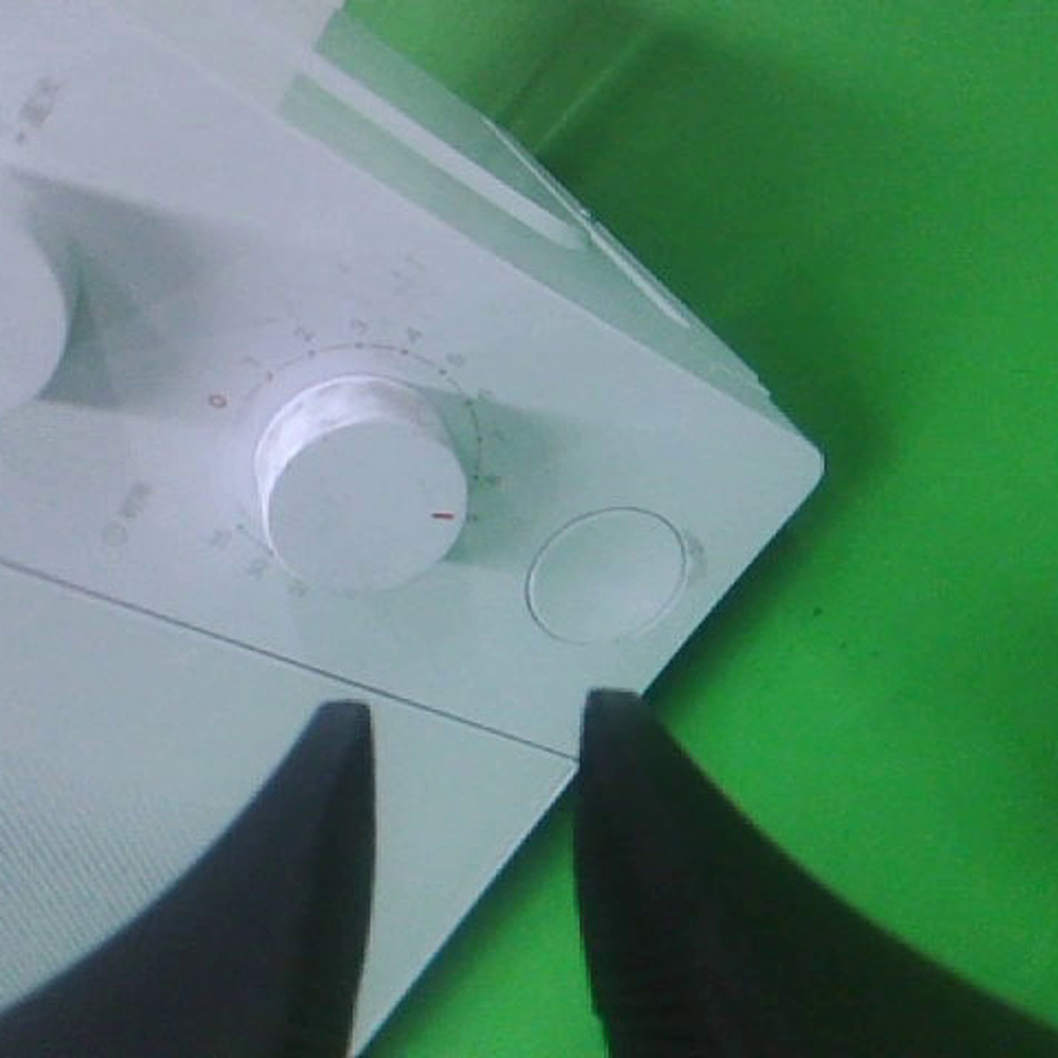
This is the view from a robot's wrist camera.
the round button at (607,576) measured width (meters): 0.03
